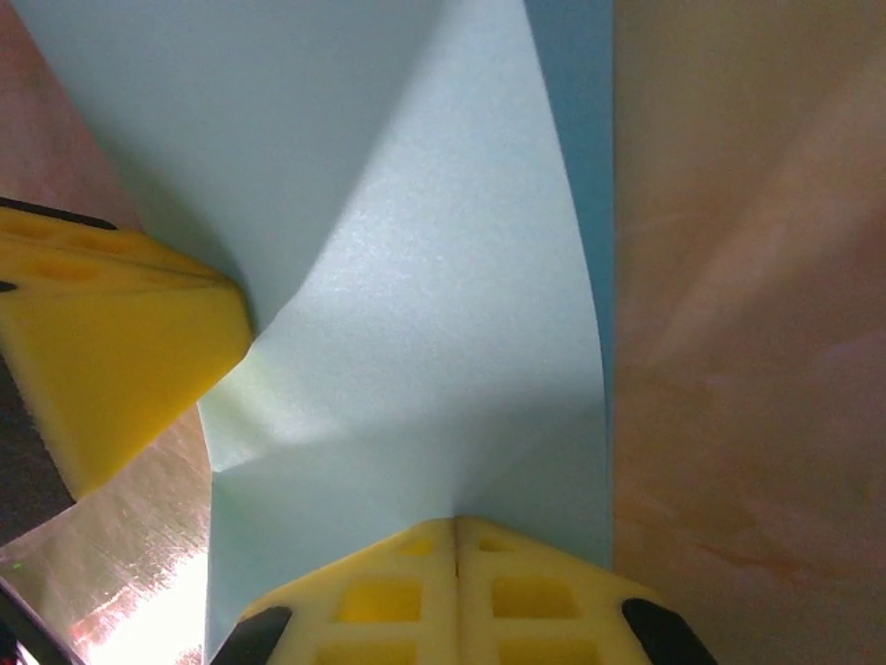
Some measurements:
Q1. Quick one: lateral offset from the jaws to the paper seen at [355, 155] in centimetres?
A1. Left by 1.6cm.

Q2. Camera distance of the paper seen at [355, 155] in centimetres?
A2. 8.1cm.

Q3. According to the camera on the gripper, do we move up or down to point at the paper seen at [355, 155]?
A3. Up.

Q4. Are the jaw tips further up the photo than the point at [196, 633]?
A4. Yes.

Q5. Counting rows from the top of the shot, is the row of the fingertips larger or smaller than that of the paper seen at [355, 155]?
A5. Larger.

